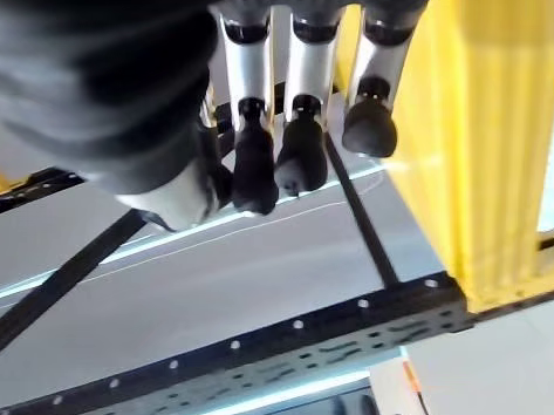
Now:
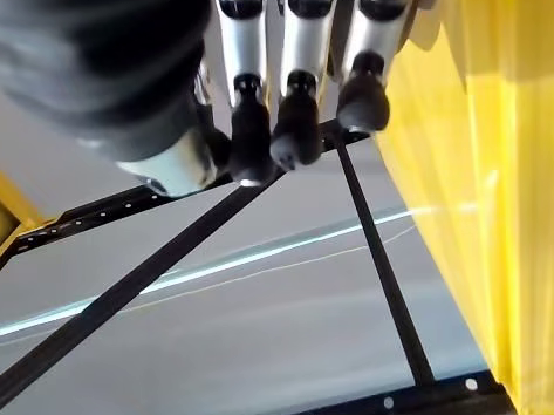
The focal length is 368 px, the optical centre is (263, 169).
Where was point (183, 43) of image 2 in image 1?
on the gripper
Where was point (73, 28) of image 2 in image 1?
on the gripper
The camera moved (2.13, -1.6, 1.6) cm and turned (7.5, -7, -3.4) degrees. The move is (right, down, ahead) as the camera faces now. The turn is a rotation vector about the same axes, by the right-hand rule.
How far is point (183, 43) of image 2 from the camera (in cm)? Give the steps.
Same point in image 1: it moves with the camera, so can't triangulate
Depth ~ 6.4 cm
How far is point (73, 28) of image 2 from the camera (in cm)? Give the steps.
Same point in image 1: it moves with the camera, so can't triangulate
Depth ~ 5.5 cm
